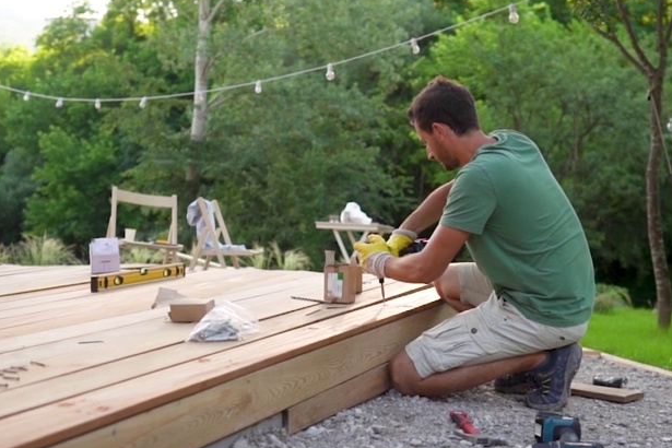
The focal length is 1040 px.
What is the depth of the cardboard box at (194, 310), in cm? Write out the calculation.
Opposite edges: (168, 306), (215, 306)
Real size ≈ 15.7 cm
Size in the image = 215 − 168 = 47 px
Depth = focal length × real size ÷ size in the image = 1040 × 15.7 ÷ 47 = 347.4 cm
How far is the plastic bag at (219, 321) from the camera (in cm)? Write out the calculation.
Opposite edges: (190, 332), (259, 327)
Real size ≈ 21.0 cm
Size in the image = √((259 − 190)² + (332 − 327)²) = 69 px
Depth = focal length × real size ÷ size in the image = 1040 × 21.0 ÷ 69 = 316.5 cm
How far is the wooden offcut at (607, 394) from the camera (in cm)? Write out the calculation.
Opposite edges: (570, 390), (642, 398)
Real size ≈ 26.9 cm
Size in the image = √((642 − 570)² + (398 − 390)²) = 72 px
Depth = focal length × real size ÷ size in the image = 1040 × 26.9 ÷ 72 = 388.6 cm
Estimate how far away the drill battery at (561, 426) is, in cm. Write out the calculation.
Opposite edges: (536, 428), (581, 428)
Real size ≈ 12.9 cm
Size in the image = 581 − 536 = 45 px
Depth = focal length × real size ÷ size in the image = 1040 × 12.9 ÷ 45 = 298.1 cm
